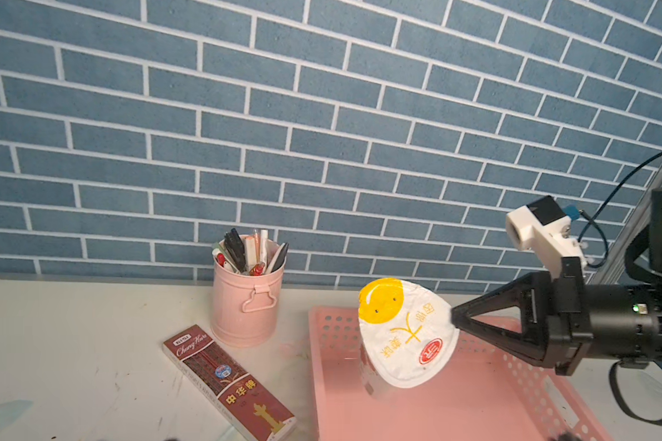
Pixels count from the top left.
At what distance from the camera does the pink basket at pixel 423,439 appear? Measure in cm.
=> That's 46 cm.
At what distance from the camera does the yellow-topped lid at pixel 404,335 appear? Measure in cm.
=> That's 31 cm.
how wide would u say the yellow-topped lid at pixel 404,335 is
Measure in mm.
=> Best guess: 81 mm.
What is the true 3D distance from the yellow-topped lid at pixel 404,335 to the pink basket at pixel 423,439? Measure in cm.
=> Roughly 22 cm in a straight line.
